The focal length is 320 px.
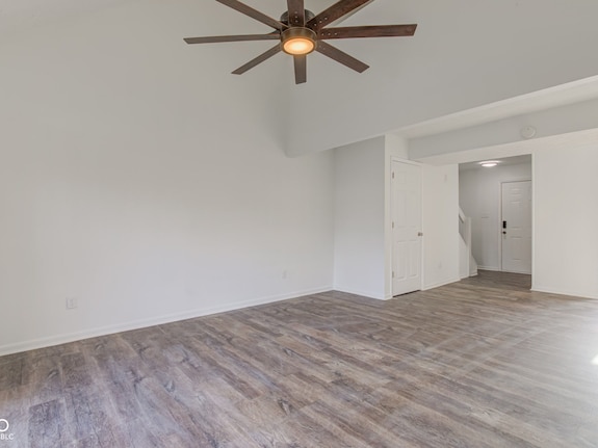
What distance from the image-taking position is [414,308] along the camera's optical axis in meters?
4.39

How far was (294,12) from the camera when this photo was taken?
2.13m

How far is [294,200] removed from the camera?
5211mm

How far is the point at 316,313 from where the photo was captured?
13.9 feet

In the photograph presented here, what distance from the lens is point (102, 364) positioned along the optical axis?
2.77m

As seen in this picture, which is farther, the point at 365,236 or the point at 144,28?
the point at 365,236

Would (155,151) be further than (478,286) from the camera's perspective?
No

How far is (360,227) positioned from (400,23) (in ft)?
9.27

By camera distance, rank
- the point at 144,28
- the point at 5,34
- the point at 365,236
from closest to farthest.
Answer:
the point at 5,34 → the point at 144,28 → the point at 365,236

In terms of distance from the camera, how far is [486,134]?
13.2 ft

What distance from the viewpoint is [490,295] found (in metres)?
5.13

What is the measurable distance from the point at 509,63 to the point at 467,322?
2.74 m

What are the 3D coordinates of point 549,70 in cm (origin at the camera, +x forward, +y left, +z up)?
(242, -188, 115)

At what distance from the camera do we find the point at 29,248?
3106 millimetres

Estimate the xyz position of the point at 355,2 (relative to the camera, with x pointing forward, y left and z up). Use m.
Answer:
(2.04, -0.36, 1.40)

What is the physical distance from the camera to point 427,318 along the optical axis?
155 inches

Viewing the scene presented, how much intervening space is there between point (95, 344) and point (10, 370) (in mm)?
651

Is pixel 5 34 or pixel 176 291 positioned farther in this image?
pixel 176 291

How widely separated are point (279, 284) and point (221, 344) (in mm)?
1915

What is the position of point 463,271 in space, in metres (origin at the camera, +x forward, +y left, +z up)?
(6.70, -3.41, -0.99)

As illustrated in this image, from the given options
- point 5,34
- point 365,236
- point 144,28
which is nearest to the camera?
point 5,34

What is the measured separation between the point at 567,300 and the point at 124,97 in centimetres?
657

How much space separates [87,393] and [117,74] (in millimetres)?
3164
